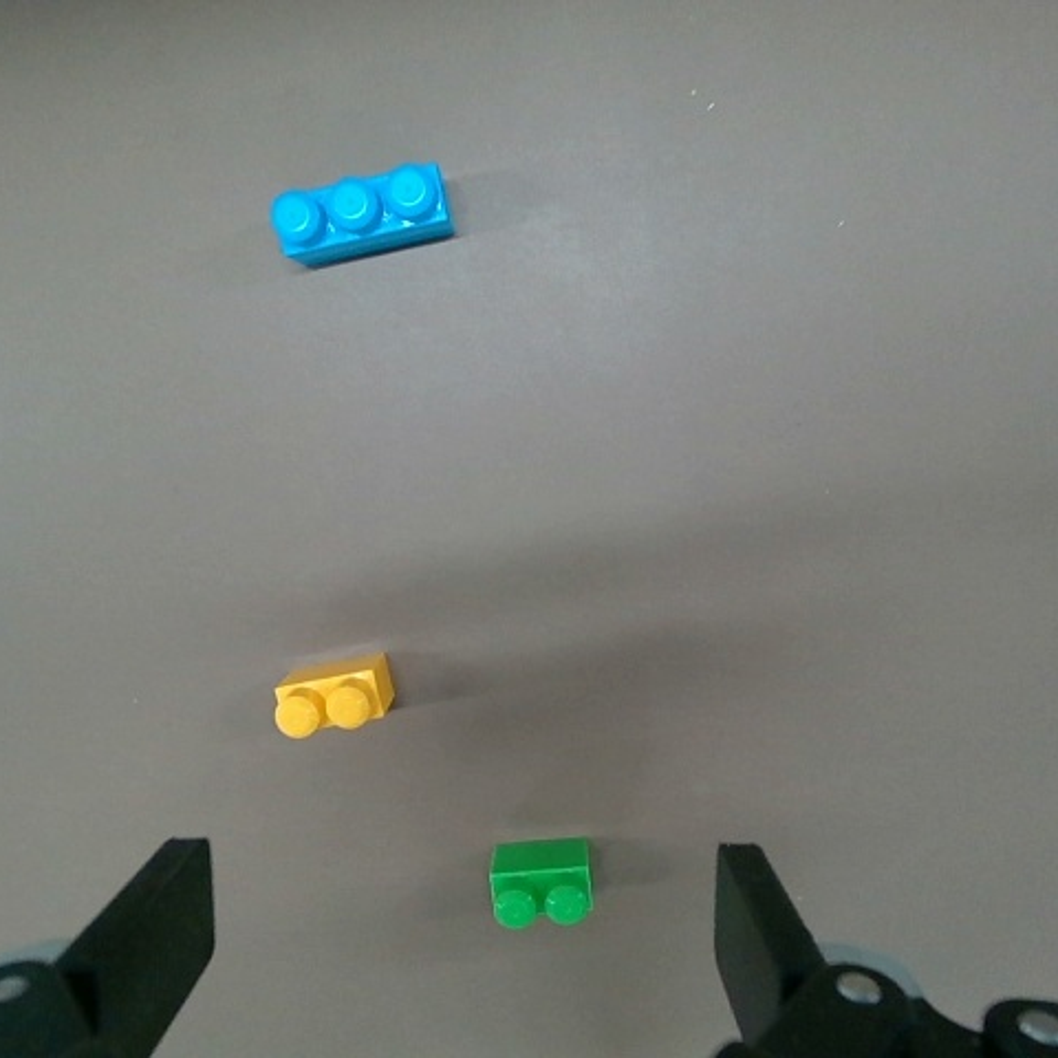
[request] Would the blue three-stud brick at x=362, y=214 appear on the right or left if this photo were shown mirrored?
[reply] right
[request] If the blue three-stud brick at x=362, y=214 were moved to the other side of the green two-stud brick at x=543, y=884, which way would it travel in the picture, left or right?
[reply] right
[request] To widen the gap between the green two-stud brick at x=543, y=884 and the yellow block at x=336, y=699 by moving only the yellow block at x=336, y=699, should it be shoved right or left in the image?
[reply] left
